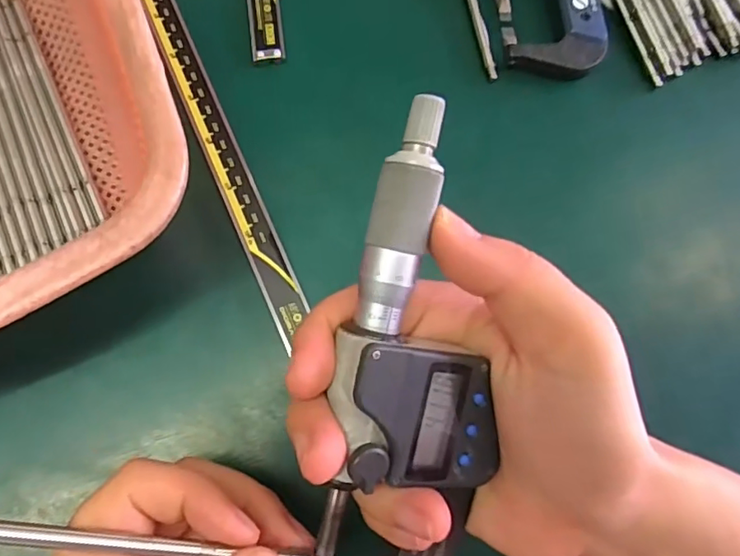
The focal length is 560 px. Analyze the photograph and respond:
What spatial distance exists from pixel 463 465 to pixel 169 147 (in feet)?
0.46

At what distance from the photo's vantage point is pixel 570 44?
285mm

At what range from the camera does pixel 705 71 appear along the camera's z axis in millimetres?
305

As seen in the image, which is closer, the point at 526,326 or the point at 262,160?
the point at 526,326

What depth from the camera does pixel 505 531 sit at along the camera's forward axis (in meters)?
0.18

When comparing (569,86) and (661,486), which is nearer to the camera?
(661,486)

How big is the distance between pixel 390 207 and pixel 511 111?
6.20 inches

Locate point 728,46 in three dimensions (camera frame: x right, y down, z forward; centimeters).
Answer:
(17.5, -11.5, 29.9)

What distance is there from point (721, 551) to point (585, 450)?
0.184 feet

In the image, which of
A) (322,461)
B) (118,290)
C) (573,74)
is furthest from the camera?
(573,74)

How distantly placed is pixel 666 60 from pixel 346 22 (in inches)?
6.23

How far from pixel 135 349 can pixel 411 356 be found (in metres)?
0.15

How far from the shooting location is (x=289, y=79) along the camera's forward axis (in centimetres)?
27.8

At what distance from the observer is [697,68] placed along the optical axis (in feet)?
0.99

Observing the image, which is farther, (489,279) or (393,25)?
(393,25)

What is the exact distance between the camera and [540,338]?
160 millimetres

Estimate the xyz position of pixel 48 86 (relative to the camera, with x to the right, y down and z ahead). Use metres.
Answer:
(-0.155, -0.091, 0.250)

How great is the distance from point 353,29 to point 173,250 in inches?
5.83

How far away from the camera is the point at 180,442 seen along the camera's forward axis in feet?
0.79

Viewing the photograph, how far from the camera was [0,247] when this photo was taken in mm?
231

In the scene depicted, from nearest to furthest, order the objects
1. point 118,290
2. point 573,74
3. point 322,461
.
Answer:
point 322,461 < point 118,290 < point 573,74

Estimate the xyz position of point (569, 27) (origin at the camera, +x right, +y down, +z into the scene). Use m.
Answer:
(0.096, -0.124, 0.288)

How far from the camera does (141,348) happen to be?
242 millimetres
